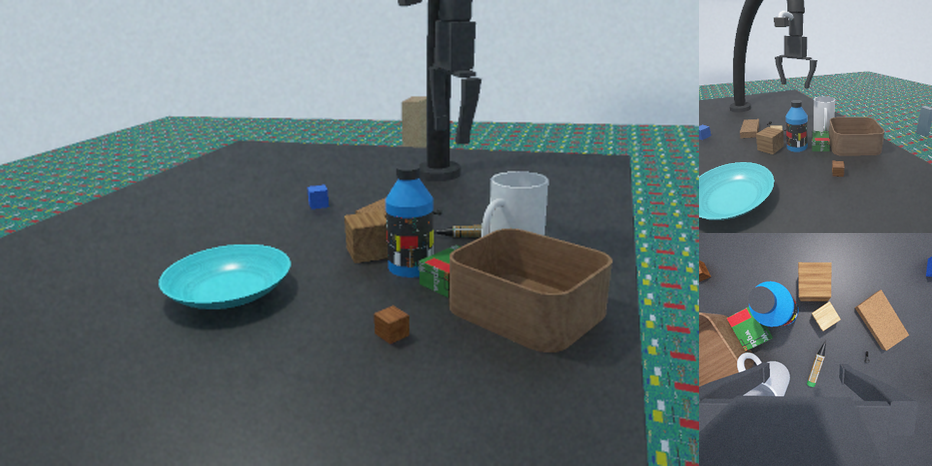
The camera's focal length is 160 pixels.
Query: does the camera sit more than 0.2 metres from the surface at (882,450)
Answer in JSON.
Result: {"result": true}
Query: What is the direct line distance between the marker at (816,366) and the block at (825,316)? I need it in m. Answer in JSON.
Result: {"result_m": 0.103}
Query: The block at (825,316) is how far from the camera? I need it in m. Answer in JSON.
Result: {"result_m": 0.287}
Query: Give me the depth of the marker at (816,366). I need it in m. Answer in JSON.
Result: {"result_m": 0.323}
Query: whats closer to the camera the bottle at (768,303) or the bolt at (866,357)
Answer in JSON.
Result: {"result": "bottle"}
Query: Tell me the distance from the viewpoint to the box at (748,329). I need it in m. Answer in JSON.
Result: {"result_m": 0.291}
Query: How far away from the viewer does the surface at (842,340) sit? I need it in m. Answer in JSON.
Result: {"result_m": 0.334}
